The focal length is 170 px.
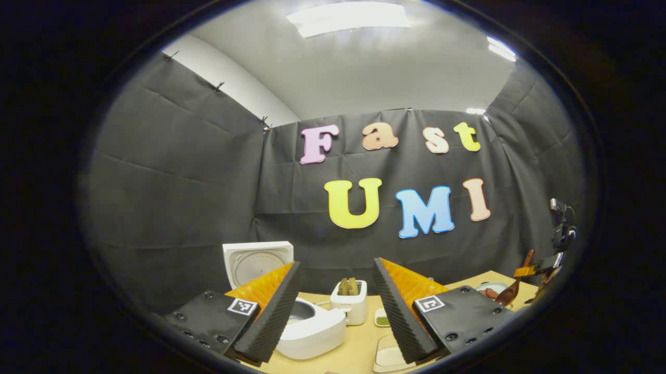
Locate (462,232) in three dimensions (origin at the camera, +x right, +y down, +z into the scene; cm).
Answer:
(79.3, 30.9, 75.7)

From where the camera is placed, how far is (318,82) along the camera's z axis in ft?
6.966

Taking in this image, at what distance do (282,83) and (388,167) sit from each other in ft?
7.928

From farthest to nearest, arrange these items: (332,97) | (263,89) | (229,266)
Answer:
(332,97), (263,89), (229,266)

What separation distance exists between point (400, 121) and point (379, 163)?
0.439 m

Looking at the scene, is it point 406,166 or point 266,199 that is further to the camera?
point 266,199

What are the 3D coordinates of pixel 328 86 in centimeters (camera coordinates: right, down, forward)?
(-7.5, -187.2, 221.0)

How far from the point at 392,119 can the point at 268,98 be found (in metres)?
2.156

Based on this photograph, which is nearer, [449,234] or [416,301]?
[416,301]

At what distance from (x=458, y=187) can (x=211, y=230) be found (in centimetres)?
154.9

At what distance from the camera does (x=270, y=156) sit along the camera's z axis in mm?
1272

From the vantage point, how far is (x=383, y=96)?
230.5 cm

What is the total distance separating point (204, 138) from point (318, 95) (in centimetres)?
231.4

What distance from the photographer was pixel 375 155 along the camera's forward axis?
1053 millimetres

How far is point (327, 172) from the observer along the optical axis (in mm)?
1097

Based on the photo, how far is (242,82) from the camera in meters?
1.604

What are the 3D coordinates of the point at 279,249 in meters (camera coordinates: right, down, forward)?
(-0.192, 0.246, 0.532)

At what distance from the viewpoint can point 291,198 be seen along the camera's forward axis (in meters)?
1.093

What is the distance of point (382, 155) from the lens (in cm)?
104.1

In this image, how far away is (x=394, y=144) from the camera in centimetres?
104.1

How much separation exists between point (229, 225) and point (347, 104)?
2789 mm

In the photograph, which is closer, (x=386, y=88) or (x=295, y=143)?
(x=295, y=143)

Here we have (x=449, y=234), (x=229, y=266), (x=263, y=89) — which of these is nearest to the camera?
(x=229, y=266)
